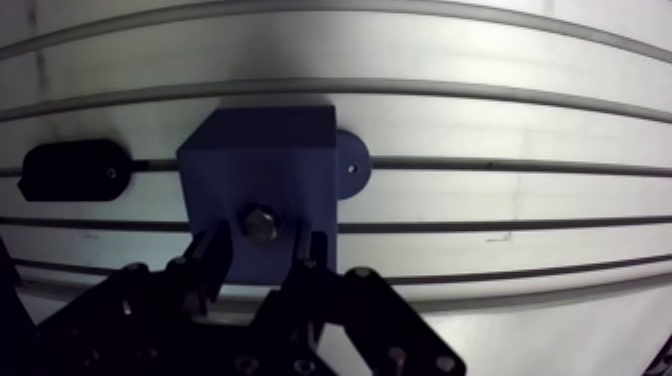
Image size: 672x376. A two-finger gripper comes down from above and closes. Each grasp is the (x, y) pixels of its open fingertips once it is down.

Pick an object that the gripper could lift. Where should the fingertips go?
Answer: [[65, 130], [79, 205]]

